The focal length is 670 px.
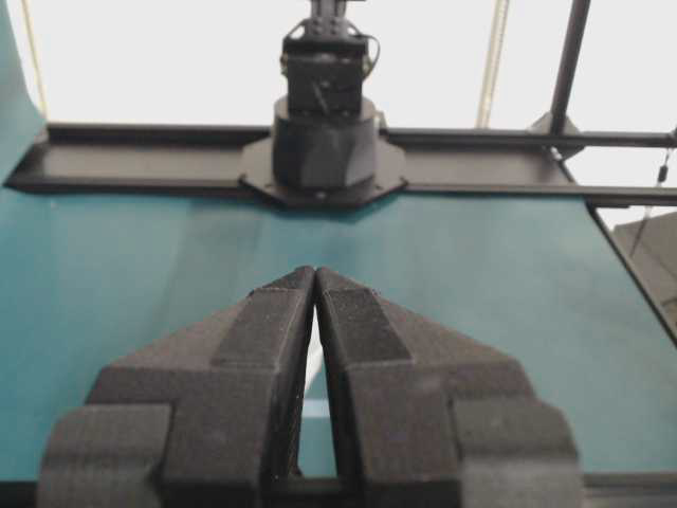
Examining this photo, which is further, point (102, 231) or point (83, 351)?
point (102, 231)

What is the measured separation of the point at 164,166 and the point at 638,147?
0.65 m

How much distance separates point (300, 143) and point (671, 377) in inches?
16.44

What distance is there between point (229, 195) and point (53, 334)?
281 millimetres

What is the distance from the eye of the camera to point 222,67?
1312 millimetres

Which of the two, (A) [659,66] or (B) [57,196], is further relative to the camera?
(A) [659,66]

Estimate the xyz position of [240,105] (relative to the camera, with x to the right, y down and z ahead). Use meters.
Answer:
(-0.172, -0.290, 1.354)

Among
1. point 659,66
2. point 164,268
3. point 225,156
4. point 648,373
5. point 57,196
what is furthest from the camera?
point 659,66

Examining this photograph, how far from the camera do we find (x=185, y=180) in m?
0.80

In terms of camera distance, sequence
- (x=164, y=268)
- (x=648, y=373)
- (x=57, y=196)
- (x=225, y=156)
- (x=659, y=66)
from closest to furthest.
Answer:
(x=648, y=373)
(x=164, y=268)
(x=57, y=196)
(x=225, y=156)
(x=659, y=66)

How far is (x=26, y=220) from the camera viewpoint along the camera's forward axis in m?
0.73

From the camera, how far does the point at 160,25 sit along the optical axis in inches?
50.10

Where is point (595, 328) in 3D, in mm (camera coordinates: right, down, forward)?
(233, 68, 582)

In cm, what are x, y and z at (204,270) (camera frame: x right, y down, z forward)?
(-11.9, 2.0, 65.7)

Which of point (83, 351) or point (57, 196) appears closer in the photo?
point (83, 351)

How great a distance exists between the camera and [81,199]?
0.77 meters

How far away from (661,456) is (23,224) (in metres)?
0.64

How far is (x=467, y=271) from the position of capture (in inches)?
25.81

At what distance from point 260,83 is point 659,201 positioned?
797 millimetres

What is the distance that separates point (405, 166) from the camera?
86.2 centimetres

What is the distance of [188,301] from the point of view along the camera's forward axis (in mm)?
615

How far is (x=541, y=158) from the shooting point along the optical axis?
35.02 inches

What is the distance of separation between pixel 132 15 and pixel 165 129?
45.8cm
